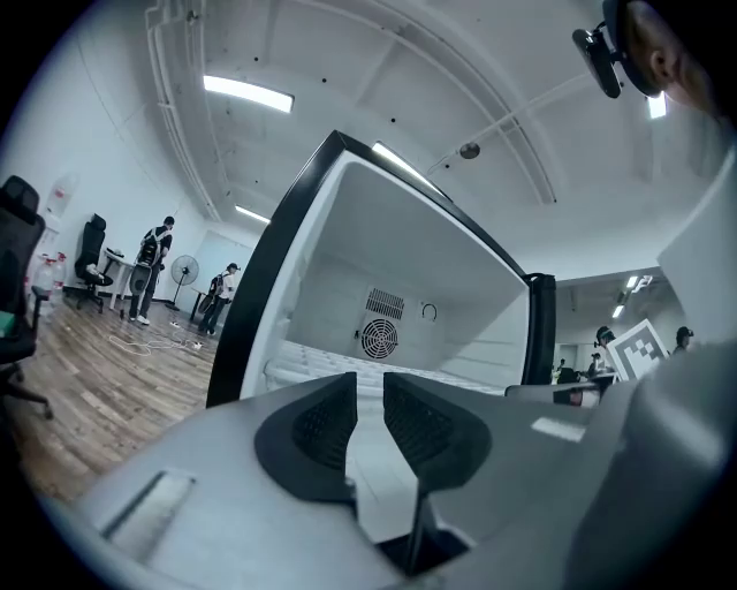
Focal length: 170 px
Q1. depth of the spot at 399,317 relative to the spot at 450,387, how much more
A1. 295mm.

Q2. depth of the spot at 350,355 relative to the spot at 296,264, how much more
A2. 197mm.

Q3. depth of the spot at 410,353 relative to the spot at 341,312, how much more
A3. 52mm.

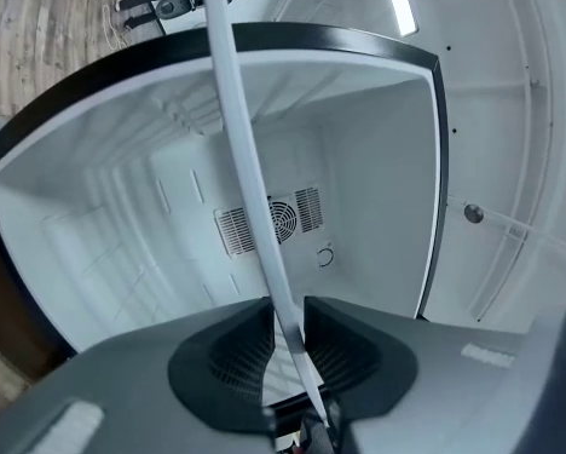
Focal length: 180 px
Q4. depth of the fan grille seen at 282,220 relative to the spot at 386,213, how much more
A4. 106mm.

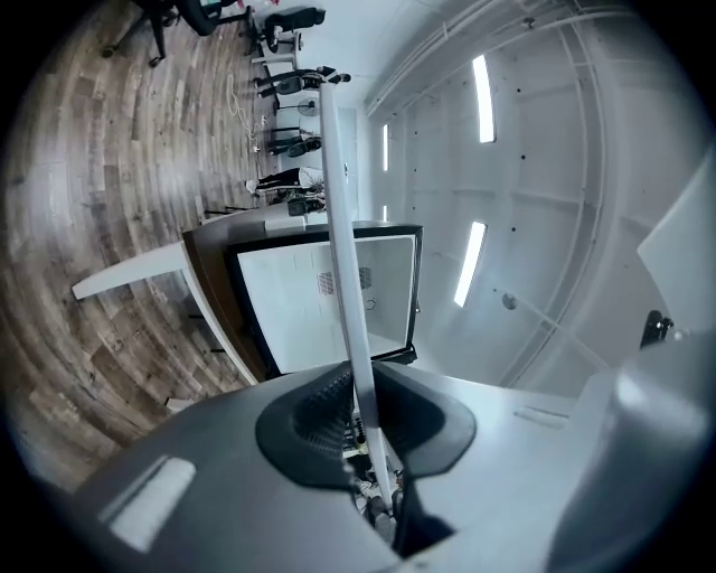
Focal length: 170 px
Q5. depth of the spot at 415,148 relative to the spot at 261,326, how much more
A5. 2630mm.

